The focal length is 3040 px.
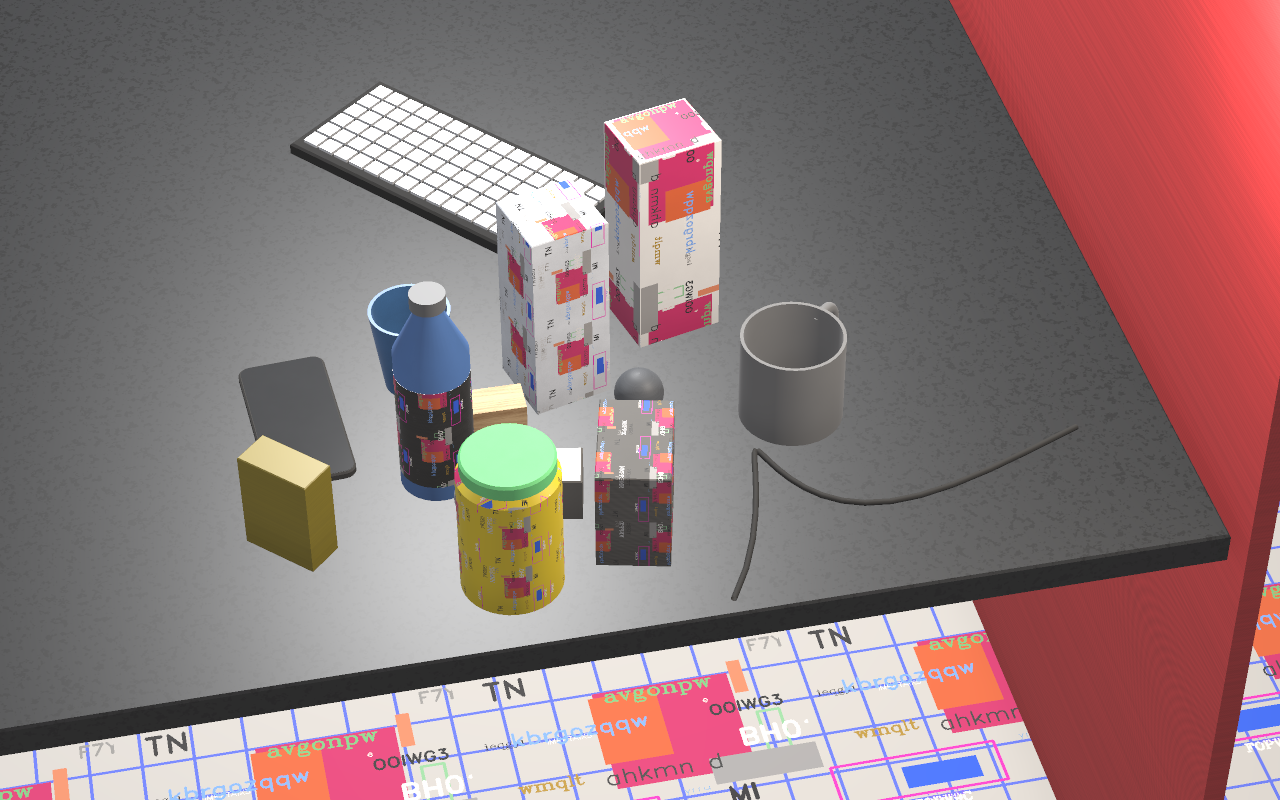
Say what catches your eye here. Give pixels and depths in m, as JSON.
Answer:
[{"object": "bottle", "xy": [431, 394], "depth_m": 2.453}, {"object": "jar", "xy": [510, 519], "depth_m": 2.353}]

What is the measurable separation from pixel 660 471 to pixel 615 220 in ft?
1.014

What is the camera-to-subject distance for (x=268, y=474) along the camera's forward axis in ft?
7.947

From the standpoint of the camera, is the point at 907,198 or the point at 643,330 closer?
the point at 643,330

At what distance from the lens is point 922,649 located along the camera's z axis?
10.940 feet

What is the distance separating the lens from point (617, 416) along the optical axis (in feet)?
8.085

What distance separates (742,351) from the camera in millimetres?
2554

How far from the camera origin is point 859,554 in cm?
248.2

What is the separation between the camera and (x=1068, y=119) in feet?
9.194

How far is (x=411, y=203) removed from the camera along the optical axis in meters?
2.815

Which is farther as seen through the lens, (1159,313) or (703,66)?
(703,66)

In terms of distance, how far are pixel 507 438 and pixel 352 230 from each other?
0.492m

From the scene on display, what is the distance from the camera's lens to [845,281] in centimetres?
274.7

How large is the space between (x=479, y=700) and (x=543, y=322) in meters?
0.834

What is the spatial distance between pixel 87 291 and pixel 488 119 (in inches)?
17.25

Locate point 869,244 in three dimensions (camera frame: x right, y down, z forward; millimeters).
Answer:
(211, -143, 2787)

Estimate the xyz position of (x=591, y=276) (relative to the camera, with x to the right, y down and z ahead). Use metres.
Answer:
(-0.041, -0.103, 2.542)
